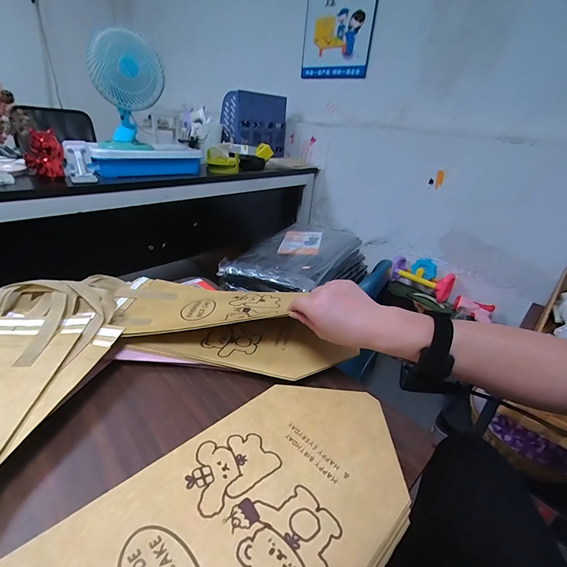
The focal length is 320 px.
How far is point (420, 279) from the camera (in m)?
1.301
